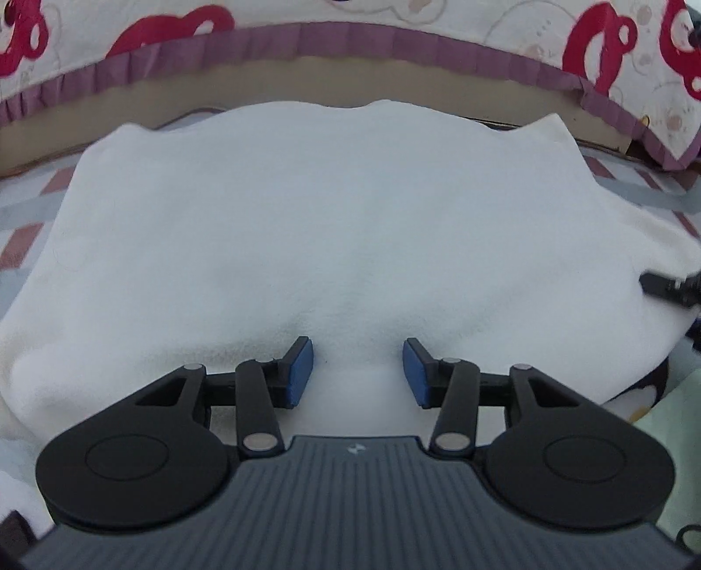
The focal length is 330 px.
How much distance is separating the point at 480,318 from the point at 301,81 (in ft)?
1.229

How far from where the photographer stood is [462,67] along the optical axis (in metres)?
0.376

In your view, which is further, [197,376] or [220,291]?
[220,291]

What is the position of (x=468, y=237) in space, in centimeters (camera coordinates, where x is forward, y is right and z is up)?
(17.8, 6.4, 2.1)

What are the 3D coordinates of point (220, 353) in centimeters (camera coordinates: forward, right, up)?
(13.2, -5.8, -3.4)

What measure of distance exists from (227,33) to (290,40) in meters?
0.081

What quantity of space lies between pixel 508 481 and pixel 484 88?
506 millimetres

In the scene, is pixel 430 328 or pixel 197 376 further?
pixel 430 328

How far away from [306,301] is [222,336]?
4.2 centimetres

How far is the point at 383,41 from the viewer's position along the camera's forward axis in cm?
34.0

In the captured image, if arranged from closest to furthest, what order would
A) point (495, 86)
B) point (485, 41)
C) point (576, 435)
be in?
point (576, 435) < point (485, 41) < point (495, 86)

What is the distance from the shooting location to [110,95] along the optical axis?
1.020 feet

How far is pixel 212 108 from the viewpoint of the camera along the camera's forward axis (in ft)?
1.217

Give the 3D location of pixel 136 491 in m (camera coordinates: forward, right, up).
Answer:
(0.041, -0.041, -0.040)

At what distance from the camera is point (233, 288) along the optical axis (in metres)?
0.153

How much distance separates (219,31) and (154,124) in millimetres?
162

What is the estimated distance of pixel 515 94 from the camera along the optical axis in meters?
0.414

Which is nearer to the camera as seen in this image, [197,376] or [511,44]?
[197,376]

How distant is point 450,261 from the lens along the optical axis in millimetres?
169

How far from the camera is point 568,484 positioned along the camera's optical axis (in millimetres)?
43

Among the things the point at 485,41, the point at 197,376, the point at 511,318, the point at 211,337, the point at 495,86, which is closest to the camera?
the point at 197,376

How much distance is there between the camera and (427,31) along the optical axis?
0.334 metres

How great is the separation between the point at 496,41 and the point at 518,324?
41.7cm
